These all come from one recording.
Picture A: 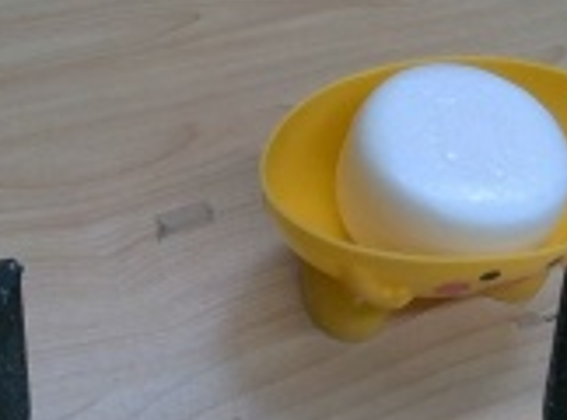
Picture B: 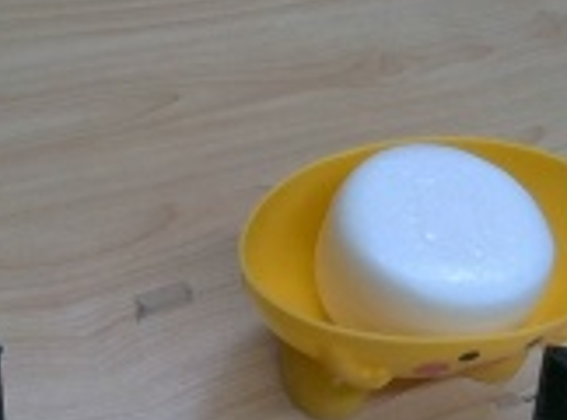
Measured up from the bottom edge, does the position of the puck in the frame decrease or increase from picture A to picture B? decrease
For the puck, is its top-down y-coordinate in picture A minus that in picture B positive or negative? negative
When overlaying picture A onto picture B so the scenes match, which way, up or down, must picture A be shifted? down
